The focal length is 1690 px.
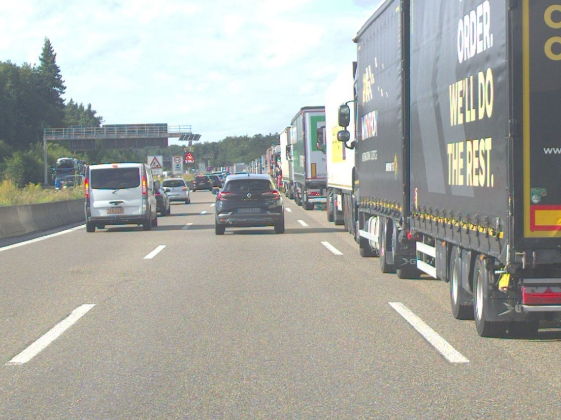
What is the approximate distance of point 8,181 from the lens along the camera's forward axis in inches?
2181

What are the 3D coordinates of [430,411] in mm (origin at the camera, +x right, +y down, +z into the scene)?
(972, 1302, 10982)

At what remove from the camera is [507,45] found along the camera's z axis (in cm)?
1309

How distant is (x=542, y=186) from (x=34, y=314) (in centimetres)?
739

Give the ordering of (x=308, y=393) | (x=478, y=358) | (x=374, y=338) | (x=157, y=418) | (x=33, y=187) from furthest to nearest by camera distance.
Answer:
(x=33, y=187) → (x=374, y=338) → (x=478, y=358) → (x=308, y=393) → (x=157, y=418)

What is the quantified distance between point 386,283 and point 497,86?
346 inches

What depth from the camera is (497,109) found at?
14571mm

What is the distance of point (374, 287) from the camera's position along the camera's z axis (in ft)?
71.9

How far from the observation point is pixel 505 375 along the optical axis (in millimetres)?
12947

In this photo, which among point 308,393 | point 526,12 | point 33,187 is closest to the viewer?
point 308,393

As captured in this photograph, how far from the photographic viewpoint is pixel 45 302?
2022cm

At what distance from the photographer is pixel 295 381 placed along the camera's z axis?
1253cm

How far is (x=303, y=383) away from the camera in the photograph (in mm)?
12390

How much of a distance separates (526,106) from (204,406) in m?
3.63

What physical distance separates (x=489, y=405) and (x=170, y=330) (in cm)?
587

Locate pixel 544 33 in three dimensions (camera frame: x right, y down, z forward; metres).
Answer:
(2.02, -1.35, 12.95)

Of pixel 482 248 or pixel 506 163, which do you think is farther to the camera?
pixel 482 248

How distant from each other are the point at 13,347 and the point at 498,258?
14.3ft

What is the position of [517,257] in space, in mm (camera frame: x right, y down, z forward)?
(1813, 362, 12927)

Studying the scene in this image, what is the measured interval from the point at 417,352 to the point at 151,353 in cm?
228

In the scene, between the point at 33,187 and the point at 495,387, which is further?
the point at 33,187

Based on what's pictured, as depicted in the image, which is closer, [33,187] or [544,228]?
[544,228]

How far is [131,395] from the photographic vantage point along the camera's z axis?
11781 millimetres
